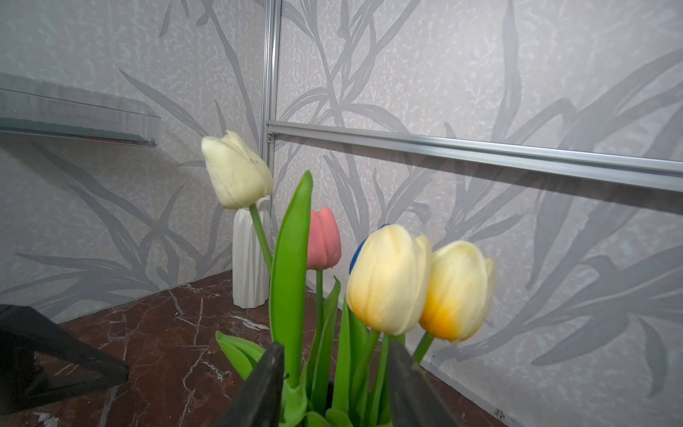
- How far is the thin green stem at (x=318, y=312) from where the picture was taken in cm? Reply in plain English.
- I'd say 17.0 cm.
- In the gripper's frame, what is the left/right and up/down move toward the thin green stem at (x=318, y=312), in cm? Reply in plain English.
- Go 0.8 cm to the left and 4.6 cm down.
